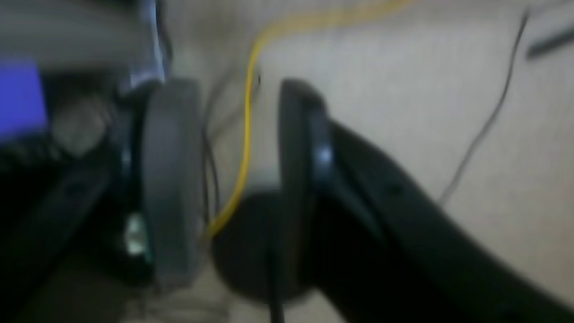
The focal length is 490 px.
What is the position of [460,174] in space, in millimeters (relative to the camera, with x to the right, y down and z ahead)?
(268, 19, 805)

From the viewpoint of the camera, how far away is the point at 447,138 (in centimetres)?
79.0

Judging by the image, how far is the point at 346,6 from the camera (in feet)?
2.407

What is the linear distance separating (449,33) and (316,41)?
197mm

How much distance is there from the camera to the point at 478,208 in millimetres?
820

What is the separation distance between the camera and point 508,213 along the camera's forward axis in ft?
2.706

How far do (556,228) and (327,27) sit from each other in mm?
486

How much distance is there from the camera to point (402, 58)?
2.482 ft

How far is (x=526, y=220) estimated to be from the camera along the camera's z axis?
2.719ft

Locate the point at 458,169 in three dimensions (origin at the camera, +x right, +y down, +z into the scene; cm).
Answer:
(26.5, 1.1, 80.4)

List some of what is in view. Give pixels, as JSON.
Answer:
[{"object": "yellow cable", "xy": [341, 17]}]

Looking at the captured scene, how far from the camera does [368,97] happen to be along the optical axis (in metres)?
0.768

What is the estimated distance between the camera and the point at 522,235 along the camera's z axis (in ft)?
2.739
